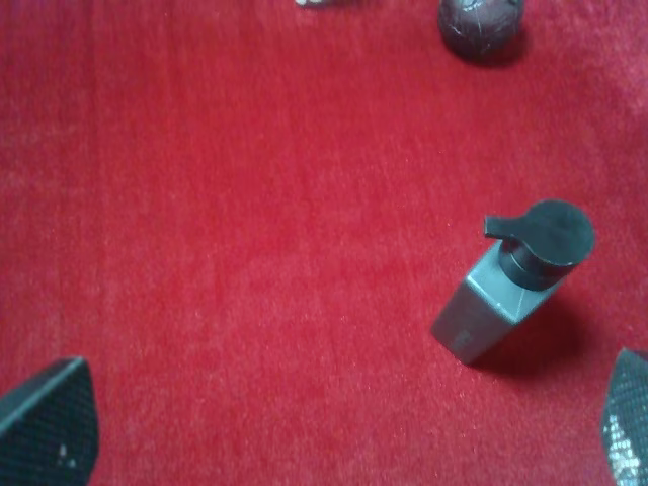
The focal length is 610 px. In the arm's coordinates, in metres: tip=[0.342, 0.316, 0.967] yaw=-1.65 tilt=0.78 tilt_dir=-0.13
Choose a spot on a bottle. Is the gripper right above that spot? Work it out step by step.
Bottle: pixel (541, 245)
Going straight down, the gripper lands at: (315, 459)
Offset right in the image: about 0.093 m
Offset up in the image: about 0.079 m
Image right, in the arm's axes = (cos(yaw), sin(yaw)) = (cos(-1.65), sin(-1.65)) = (-0.079, -0.997)
Image up, in the arm's axes = (-sin(yaw), cos(yaw)) = (0.997, -0.079)
Move = offset right * image right + offset up * image up = 0.093 * (-0.079, -0.997) + 0.079 * (0.997, -0.079) = (0.071, -0.099) m
Target = tip + move = (0.342, 0.316) + (0.071, -0.099) = (0.413, 0.217) m
Length of the move = sqrt(0.071^2 + (-0.099)^2) = 0.122 m
Lined up (within 0.02 m)? 0.122 >= 0.02, so no
